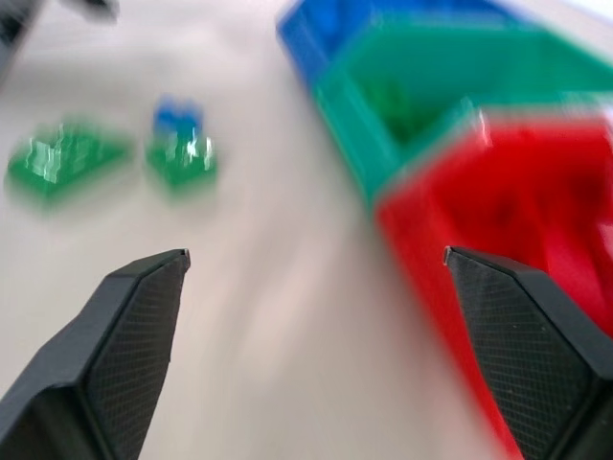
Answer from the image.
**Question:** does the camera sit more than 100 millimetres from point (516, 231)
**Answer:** yes

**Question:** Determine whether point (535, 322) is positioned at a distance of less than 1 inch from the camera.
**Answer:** no

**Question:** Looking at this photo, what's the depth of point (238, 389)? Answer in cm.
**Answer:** 15.1 centimetres

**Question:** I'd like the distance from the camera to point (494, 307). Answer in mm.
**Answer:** 80 millimetres

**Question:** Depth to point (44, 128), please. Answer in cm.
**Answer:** 24.0 centimetres

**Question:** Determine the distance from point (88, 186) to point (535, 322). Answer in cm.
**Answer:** 22.4 centimetres

